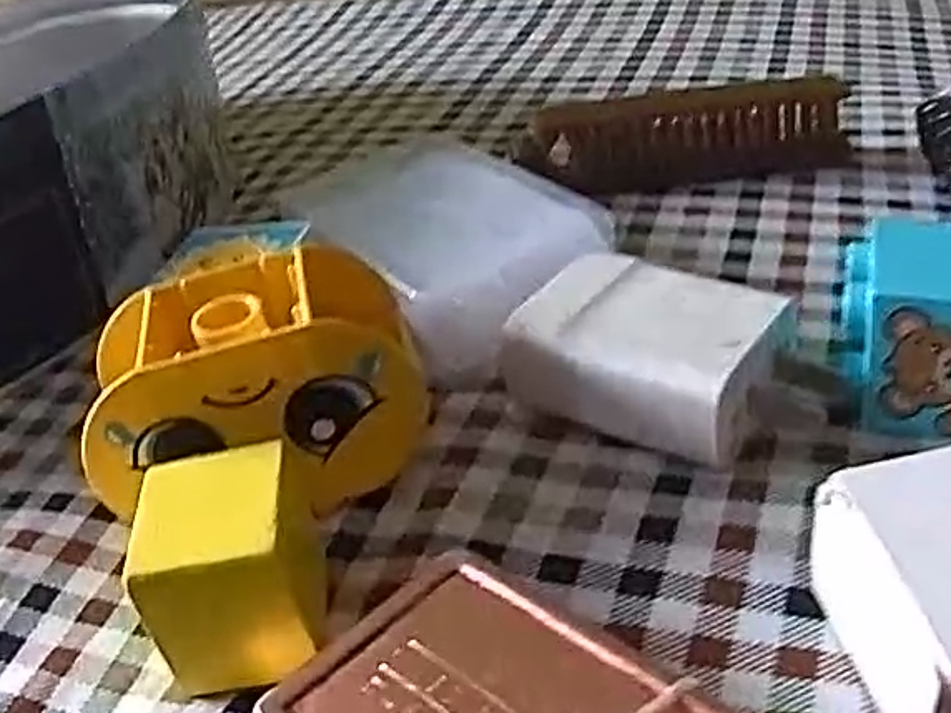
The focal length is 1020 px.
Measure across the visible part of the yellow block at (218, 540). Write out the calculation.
Actual size ~ 3.8 cm
Edge pixels: (202, 455), (247, 687)
Size in the image = sqrt((247 - 202)**2 + (687 - 455)**2) = 236 px
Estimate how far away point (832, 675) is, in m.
0.148
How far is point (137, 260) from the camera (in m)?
0.265
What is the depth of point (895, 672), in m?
0.132
